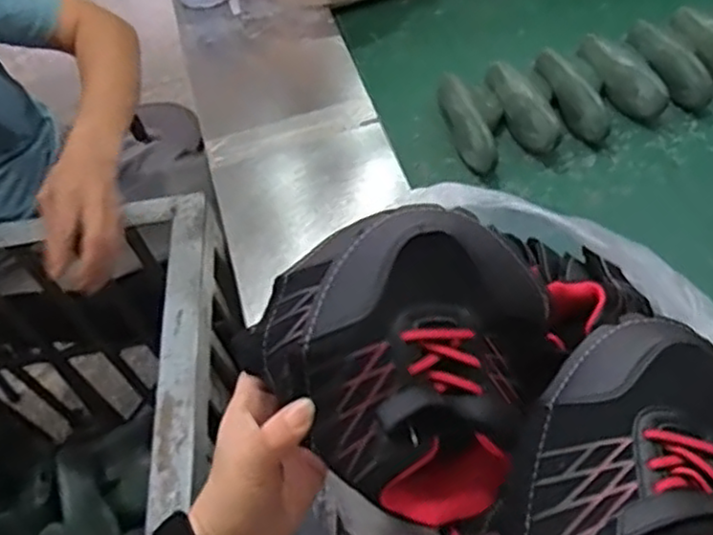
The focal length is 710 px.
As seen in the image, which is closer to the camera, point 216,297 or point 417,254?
point 417,254

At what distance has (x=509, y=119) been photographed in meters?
0.965

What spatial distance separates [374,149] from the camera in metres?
0.981

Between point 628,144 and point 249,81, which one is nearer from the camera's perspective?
point 628,144

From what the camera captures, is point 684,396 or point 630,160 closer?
point 684,396

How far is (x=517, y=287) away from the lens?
394 mm

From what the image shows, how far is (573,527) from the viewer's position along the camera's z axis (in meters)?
0.339

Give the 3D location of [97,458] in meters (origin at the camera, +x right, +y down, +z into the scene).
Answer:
(-0.398, 0.296, 1.159)

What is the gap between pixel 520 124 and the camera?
0.944 metres

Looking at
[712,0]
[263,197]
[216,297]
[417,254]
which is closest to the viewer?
[417,254]

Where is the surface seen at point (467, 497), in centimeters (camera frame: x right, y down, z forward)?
(6.1, 12.4, 38.4)

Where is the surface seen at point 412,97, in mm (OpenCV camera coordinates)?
(89, -263, 1072)

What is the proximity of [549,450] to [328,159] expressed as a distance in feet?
2.216

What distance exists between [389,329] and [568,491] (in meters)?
0.123

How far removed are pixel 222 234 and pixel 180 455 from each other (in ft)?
1.062

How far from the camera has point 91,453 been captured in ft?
3.841

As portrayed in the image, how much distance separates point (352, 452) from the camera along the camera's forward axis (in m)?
0.380

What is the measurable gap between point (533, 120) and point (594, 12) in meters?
0.327

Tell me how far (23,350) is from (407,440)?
0.863 metres

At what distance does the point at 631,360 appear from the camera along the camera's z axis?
383mm

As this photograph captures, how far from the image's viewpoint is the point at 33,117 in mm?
1016

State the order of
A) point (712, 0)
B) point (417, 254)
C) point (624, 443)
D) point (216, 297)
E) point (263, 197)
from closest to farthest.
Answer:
point (624, 443) → point (417, 254) → point (216, 297) → point (263, 197) → point (712, 0)

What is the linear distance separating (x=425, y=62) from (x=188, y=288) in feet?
1.886
